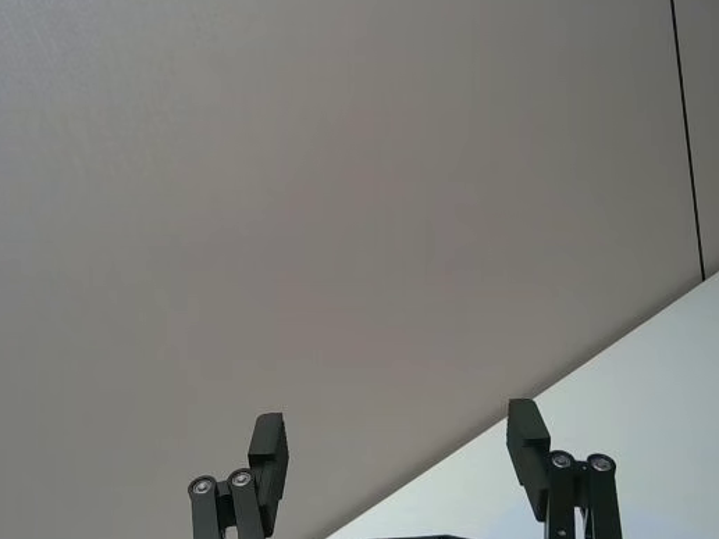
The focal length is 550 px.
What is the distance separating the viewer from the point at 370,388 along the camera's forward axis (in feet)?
1.23

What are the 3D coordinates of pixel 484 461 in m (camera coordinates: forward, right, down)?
(0.392, 0.089, 0.136)

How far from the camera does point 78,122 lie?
263mm

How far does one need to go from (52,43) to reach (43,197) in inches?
2.85

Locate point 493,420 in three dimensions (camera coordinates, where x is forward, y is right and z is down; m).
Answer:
(0.437, 0.106, 0.119)

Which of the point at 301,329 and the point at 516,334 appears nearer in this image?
the point at 301,329

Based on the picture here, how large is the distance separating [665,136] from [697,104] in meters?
0.06

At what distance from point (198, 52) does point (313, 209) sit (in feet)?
0.35

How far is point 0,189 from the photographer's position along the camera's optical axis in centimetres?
25.2

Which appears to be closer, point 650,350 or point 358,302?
point 358,302

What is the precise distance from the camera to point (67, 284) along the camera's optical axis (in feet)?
0.90

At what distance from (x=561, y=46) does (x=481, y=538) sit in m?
0.35

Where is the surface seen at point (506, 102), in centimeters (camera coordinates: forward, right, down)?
(39.2, 10.8, -12.3)

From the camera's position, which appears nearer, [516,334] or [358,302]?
[358,302]

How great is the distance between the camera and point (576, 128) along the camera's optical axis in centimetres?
43.1

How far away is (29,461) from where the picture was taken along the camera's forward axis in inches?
10.99

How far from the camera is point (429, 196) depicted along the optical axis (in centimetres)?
37.2

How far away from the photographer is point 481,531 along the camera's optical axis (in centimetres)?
34.0

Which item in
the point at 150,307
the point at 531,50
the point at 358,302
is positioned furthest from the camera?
the point at 531,50

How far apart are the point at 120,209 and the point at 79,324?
0.202 feet

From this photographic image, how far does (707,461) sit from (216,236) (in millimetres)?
333

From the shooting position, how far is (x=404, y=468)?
1.309 ft

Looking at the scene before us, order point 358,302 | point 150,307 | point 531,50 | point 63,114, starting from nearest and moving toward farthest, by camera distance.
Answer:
point 63,114 → point 150,307 → point 358,302 → point 531,50
